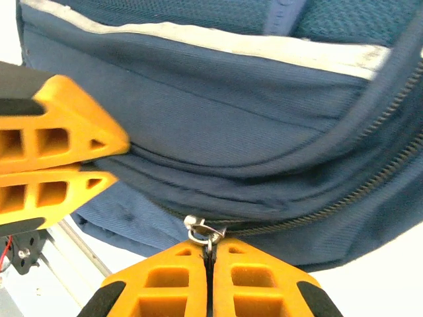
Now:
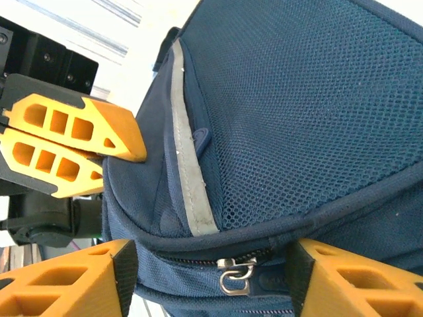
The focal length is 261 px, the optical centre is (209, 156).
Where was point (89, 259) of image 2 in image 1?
on the gripper
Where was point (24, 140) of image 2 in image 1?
out of view
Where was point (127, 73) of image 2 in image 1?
out of view
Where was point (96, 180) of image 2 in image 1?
moved
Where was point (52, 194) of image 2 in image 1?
moved
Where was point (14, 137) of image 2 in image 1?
out of view
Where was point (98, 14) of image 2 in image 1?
out of view
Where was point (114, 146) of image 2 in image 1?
moved
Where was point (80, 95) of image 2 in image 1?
moved
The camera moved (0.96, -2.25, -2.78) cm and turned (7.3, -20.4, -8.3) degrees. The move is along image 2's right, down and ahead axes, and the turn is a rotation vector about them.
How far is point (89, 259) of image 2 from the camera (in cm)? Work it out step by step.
In image 1: it moves with the camera, so can't triangulate
Estimated depth ≈ 7.3 cm
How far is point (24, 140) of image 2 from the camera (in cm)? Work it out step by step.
In image 1: out of view, so can't triangulate
Estimated depth ≈ 12.9 cm
